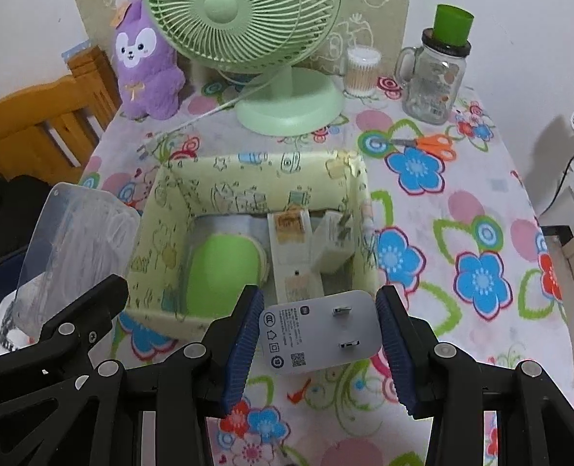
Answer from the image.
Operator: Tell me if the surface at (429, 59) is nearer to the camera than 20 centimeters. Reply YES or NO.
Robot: NO.
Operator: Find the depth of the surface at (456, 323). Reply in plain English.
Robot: The surface at (456, 323) appears at a camera distance of 26.0 centimeters.
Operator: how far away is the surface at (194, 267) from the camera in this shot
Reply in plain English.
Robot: The distance from the camera to the surface at (194, 267) is 28.9 centimeters.
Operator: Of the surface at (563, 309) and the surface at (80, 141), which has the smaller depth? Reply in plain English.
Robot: In the depth comparison of the surface at (563, 309) and the surface at (80, 141), the closer one is the surface at (563, 309).
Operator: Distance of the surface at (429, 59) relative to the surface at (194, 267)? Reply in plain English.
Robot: Measured in 3D, the distance from the surface at (194, 267) to the surface at (429, 59) is 38.9 centimeters.
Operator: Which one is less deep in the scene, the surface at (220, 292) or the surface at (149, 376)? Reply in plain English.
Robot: Between the surface at (220, 292) and the surface at (149, 376), the one more in the foreground is the surface at (149, 376).
